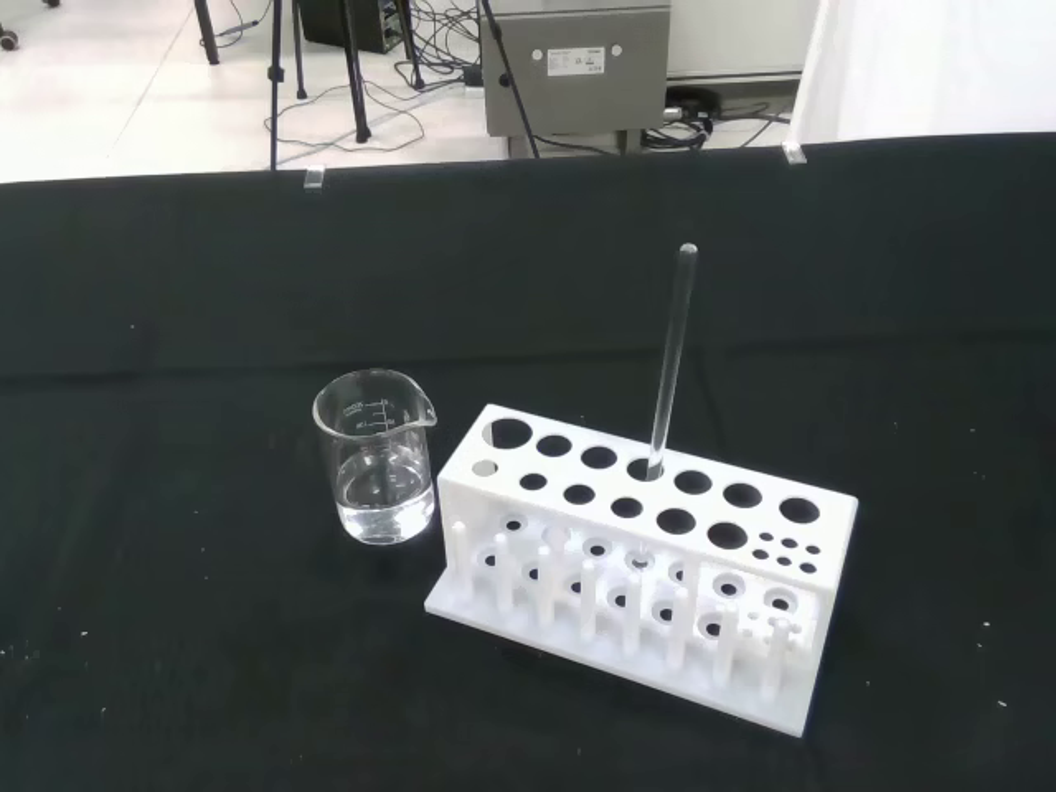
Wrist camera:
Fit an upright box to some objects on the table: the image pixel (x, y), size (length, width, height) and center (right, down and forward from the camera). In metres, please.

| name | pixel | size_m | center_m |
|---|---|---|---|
| white test tube rack | [707, 583] | [0.225, 0.103, 0.091] | [0.062, 0.094, 0.591] |

